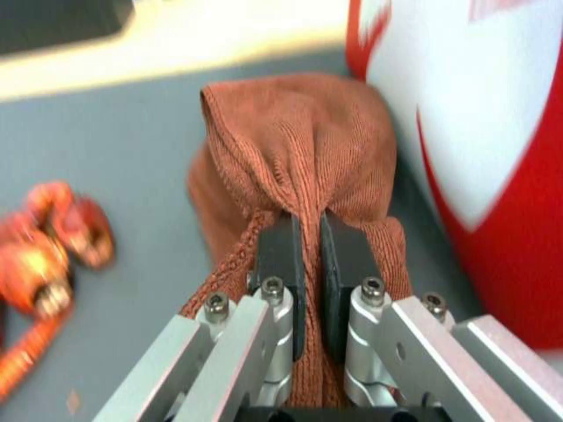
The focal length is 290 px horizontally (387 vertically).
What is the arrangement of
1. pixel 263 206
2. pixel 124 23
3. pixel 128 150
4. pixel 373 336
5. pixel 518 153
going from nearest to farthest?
pixel 373 336
pixel 518 153
pixel 263 206
pixel 128 150
pixel 124 23

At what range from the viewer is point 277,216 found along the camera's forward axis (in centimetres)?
13.5

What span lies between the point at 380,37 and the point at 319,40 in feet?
0.67

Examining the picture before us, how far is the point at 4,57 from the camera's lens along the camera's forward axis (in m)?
0.43

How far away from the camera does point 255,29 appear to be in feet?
1.41

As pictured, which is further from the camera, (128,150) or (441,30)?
(128,150)

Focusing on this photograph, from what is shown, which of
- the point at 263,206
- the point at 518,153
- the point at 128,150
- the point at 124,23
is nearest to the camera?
the point at 518,153

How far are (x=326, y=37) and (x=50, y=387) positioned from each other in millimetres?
388

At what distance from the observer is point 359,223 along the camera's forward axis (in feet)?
0.46

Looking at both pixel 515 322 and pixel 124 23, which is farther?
pixel 124 23

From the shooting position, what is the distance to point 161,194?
0.23 m

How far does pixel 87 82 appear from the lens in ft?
1.24

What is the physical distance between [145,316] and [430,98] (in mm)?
188

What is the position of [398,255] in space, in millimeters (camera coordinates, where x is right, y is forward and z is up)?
(54, 133, -15)

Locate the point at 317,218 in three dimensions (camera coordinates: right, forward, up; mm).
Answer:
(15, 122, -2)

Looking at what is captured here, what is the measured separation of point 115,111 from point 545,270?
1.242 feet

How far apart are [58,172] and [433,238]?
0.32 metres

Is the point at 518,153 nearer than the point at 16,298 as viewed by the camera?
Yes

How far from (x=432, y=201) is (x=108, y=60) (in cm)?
45.6

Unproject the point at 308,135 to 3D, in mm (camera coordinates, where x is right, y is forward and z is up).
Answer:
(13, 139, 28)

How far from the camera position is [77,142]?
0.966 feet

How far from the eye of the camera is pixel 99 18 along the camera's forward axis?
1.417 feet

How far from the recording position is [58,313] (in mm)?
173
